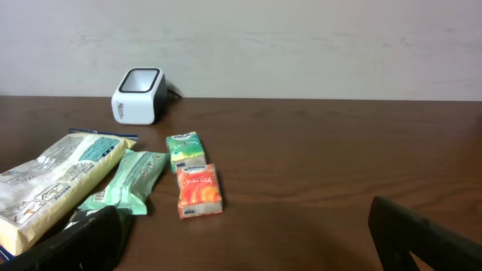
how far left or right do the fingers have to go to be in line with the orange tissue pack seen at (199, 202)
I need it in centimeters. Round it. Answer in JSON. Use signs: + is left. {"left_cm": 5}
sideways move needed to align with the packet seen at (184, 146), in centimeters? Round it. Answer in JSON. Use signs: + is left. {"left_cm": 9}
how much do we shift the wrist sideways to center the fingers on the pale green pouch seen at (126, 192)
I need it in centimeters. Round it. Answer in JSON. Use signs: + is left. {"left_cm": 14}
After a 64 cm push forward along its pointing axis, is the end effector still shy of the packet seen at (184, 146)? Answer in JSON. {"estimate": false}
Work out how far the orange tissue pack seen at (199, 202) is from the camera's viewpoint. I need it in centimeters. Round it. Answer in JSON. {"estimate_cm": 29}
